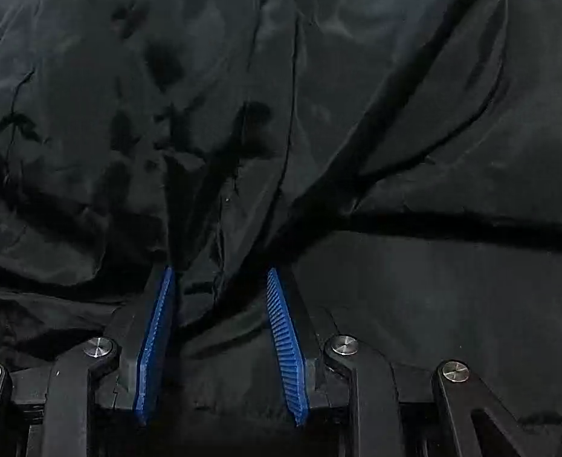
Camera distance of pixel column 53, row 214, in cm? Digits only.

10.7

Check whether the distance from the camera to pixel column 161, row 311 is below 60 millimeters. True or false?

False

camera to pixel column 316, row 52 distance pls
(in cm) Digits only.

10.2

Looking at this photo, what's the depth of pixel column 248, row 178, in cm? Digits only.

10.9

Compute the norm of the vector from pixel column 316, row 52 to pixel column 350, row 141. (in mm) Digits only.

29

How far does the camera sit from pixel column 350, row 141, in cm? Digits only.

10.1

